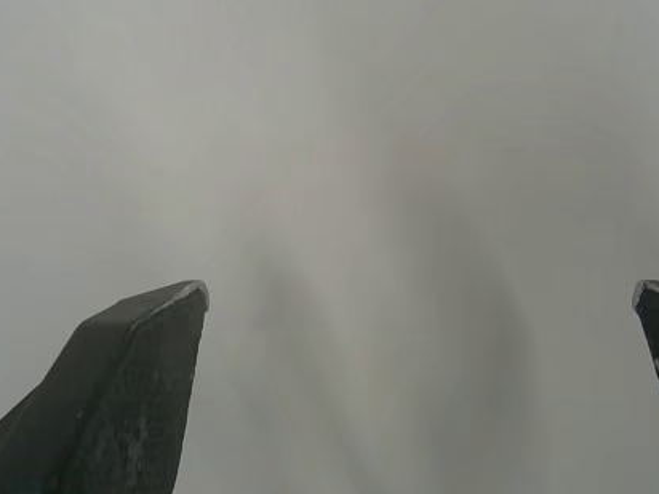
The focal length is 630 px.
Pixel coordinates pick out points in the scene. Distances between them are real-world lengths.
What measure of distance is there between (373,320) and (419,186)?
0.030 metres

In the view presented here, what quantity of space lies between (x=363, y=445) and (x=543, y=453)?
0.124ft

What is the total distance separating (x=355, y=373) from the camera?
13.5 cm

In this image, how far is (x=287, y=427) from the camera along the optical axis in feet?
0.446

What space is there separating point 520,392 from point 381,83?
72mm

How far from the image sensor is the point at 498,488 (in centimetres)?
13.2

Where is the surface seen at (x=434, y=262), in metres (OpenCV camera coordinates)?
(0.023, 0.003, 0.134)

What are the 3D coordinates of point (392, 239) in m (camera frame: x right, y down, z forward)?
(0.014, -0.002, 0.135)

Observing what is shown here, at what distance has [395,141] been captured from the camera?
135 millimetres

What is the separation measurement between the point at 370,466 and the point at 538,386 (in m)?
0.040

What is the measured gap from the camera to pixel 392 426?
13.5 cm

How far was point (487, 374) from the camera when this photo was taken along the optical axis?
13.2 centimetres

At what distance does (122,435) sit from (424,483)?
0.083 meters

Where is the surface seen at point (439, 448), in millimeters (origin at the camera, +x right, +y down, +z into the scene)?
(24, 43, 134)

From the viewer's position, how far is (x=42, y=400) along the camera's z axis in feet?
0.215

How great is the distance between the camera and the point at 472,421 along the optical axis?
0.133 m

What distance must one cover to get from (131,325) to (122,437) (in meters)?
0.013

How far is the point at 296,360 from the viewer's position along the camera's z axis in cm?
13.6
